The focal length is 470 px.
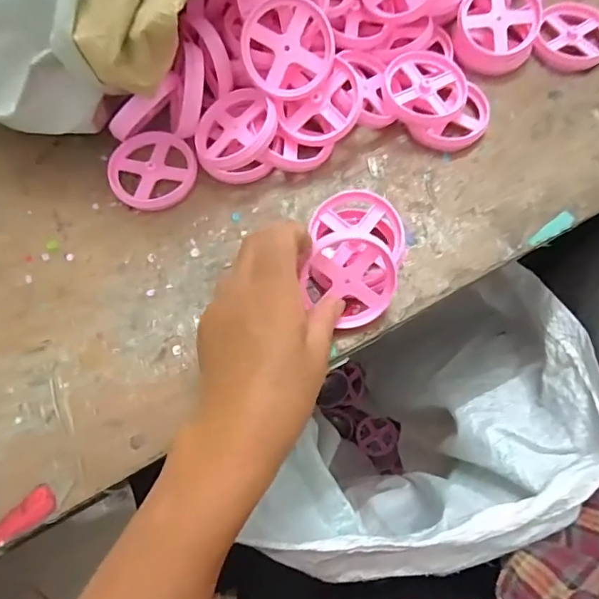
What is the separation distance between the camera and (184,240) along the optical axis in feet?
1.138

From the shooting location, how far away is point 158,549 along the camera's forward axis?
0.213 metres

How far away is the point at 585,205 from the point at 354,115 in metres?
0.183

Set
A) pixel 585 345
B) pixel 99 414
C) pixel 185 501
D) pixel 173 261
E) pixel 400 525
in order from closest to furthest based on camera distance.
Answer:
pixel 185 501 < pixel 99 414 < pixel 173 261 < pixel 585 345 < pixel 400 525

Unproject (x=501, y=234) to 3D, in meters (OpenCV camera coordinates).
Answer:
(0.146, -0.047, 0.335)

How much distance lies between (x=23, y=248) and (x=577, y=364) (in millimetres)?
458

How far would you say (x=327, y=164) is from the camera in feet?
1.202

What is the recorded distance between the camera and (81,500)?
0.934ft

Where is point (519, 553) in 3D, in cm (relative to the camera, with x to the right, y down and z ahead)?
(15.0, 17.3, 31.1)

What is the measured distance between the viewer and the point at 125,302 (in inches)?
12.97

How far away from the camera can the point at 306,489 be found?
429 mm

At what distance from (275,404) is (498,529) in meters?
0.202

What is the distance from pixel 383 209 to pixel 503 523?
23.2cm

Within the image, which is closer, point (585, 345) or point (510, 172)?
point (510, 172)

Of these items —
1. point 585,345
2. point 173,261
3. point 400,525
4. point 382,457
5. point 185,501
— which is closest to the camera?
point 185,501

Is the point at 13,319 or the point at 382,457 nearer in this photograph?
the point at 13,319

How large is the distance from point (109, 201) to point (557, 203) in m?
0.334

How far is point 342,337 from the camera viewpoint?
1.028 feet

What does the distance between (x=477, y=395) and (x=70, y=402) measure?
0.347 meters

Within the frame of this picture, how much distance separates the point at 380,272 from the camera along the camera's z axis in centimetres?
30.8

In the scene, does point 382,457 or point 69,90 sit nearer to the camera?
point 69,90

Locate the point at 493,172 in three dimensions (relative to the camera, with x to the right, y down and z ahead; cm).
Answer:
(14.7, -9.6, 35.4)

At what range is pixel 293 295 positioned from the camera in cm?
24.2
